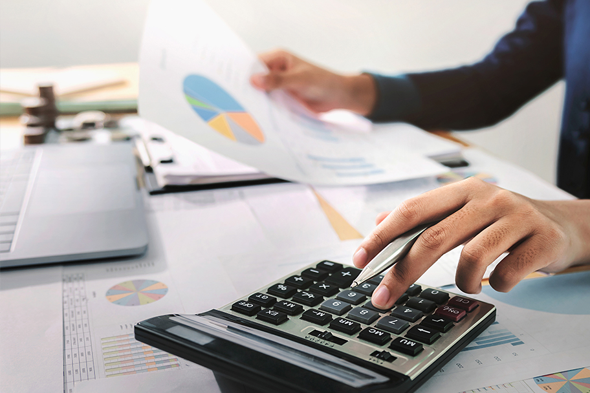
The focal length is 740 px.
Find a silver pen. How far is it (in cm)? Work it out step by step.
Pixel: (391, 254)
Edge pixels: (352, 286), (435, 222)
Apparent span = sqrt((435 - 352)^2 + (286 - 222)^2) = 105 px
Real span ≈ 6.2 cm
Distance from the camera = focal length * real span / apparent span = 740 * 6.2 / 105 = 43.7 cm
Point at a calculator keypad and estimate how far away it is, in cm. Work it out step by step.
Pixel: (358, 313)
Edge pixels: (226, 306), (482, 317)
Apparent span = sqrt((482 - 226)^2 + (317 - 306)^2) = 256 px
Real span ≈ 14.9 cm
Distance from the camera = focal length * real span / apparent span = 740 * 14.9 / 256 = 43.1 cm
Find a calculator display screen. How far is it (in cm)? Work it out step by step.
Pixel: (281, 350)
Edge pixels: (172, 317), (387, 380)
Apparent span = sqrt((387 - 172)^2 + (380 - 317)^2) = 224 px
Real span ≈ 11.8 cm
Distance from the camera = focal length * real span / apparent span = 740 * 11.8 / 224 = 39.0 cm
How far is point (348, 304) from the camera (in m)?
0.438
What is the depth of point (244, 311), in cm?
43.0
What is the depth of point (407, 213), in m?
0.457
